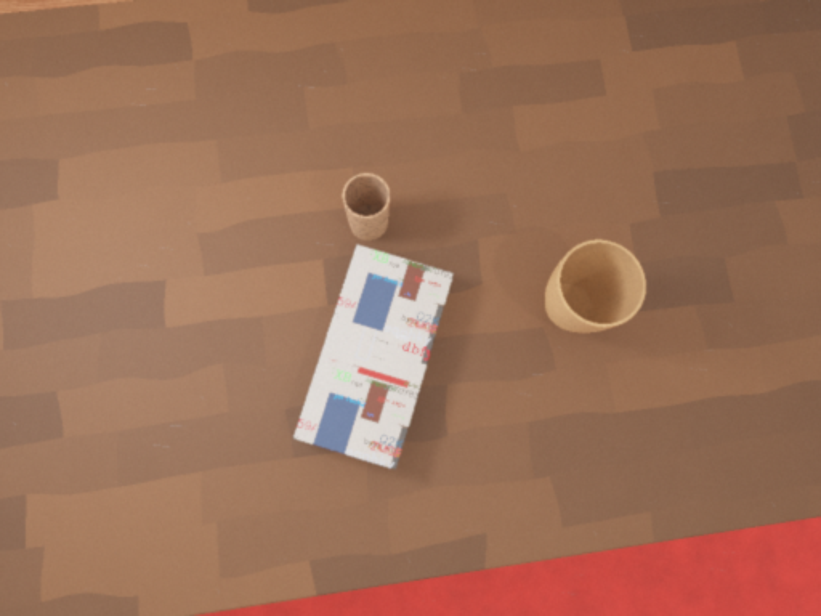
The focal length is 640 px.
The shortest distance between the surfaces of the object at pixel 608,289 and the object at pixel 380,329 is 9.8 cm.
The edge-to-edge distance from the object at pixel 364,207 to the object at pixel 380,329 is 1.6 cm.
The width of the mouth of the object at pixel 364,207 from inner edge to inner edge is 4.4 cm.
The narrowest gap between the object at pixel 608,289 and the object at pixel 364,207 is 17.9 cm.
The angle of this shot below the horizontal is 79°.
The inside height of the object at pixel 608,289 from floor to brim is 10.9 cm.
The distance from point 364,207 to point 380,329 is 15.1 cm.
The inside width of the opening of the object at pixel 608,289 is 8.0 cm.
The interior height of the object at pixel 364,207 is 8.0 cm.
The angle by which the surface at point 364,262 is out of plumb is 90°.
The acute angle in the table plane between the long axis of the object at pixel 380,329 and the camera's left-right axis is 73°.
